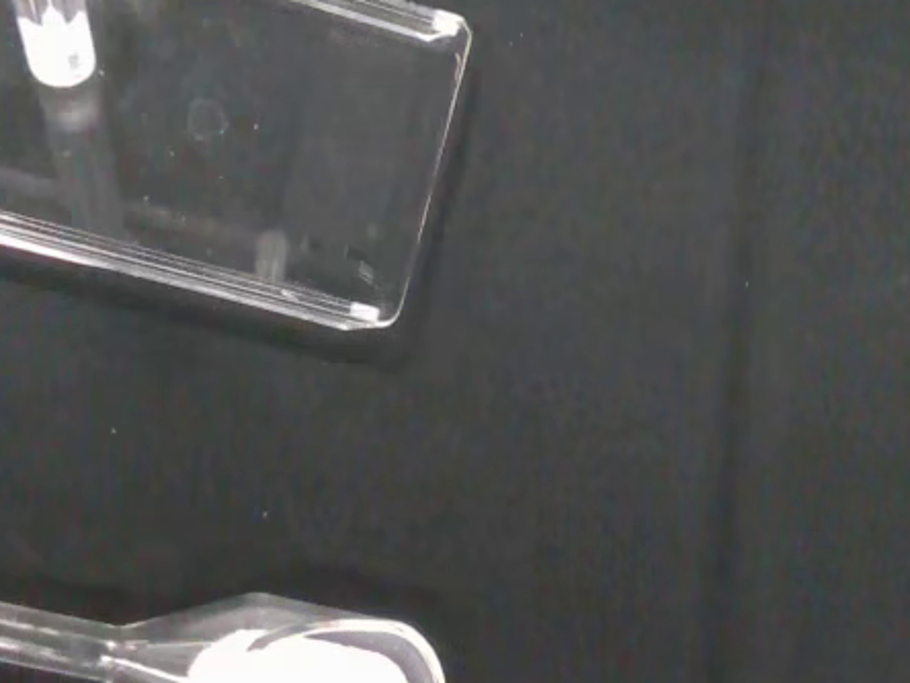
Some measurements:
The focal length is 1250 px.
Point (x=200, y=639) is 17mm above the work surface.
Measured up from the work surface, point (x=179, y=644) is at 15mm.
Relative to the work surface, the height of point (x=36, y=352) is 0mm.
